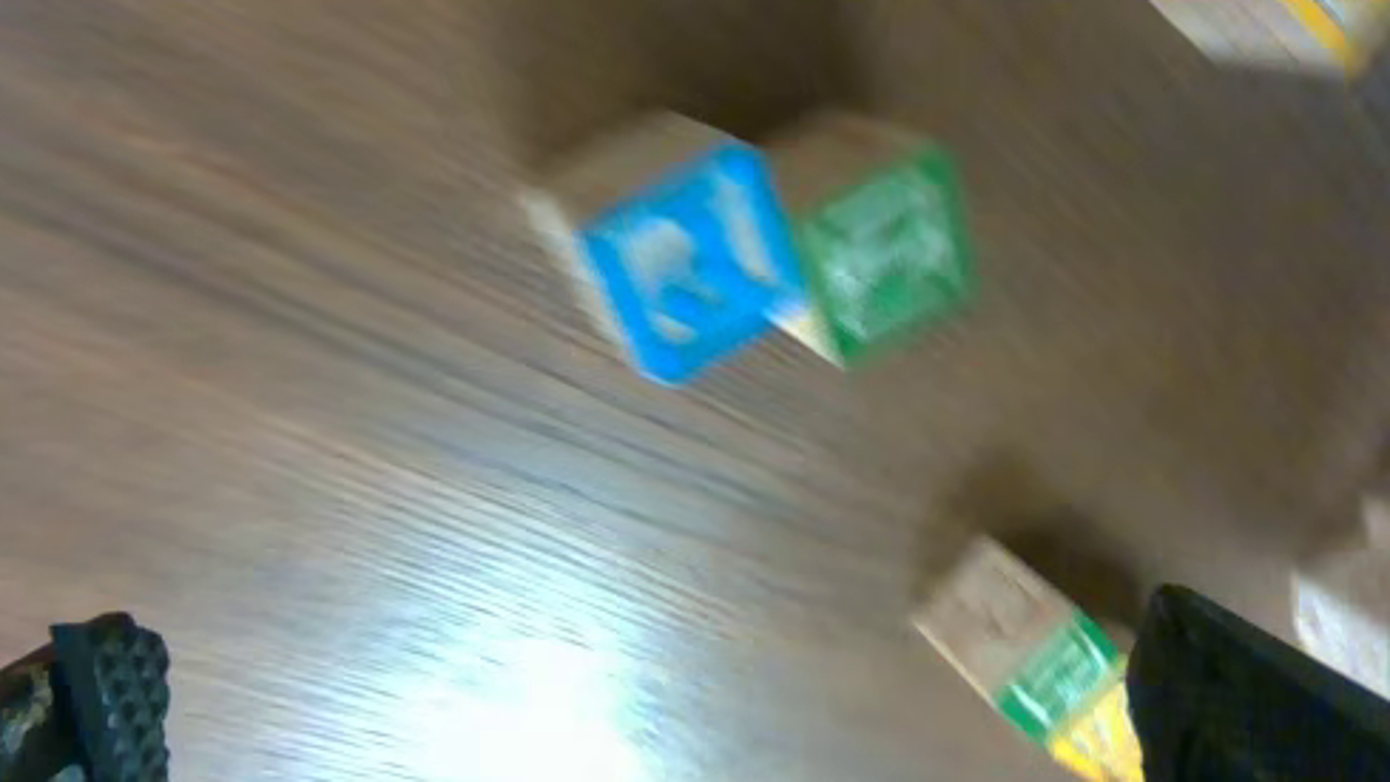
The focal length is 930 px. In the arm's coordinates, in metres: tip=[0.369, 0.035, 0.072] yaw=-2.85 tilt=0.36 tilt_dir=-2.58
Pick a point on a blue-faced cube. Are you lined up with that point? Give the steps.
Blue-faced cube: at (658, 209)
Spot straight below the gripper: (456, 365)
Error right in the image ≈ 0.026 m
Error up in the image ≈ 0.034 m
Image right, in the arm's axes = (cos(yaw), sin(yaw)) = (cos(-2.85), sin(-2.85)) = (-0.958, -0.287)
Image up, in the arm's axes = (-sin(yaw), cos(yaw)) = (0.287, -0.958)
Move = error right × image right + error up × image up = 0.026 × (-0.958, -0.287) + 0.034 × (0.287, -0.958) = (-0.015, -0.040) m
Goal = tip + move = (0.369, 0.035) + (-0.015, -0.040) = (0.354, -0.005) m
Length of the move = √((-0.015)² + (-0.040)²) = 0.043 m
Lined up (within 0.02 m)? 0.043 ≥ 0.02, so no
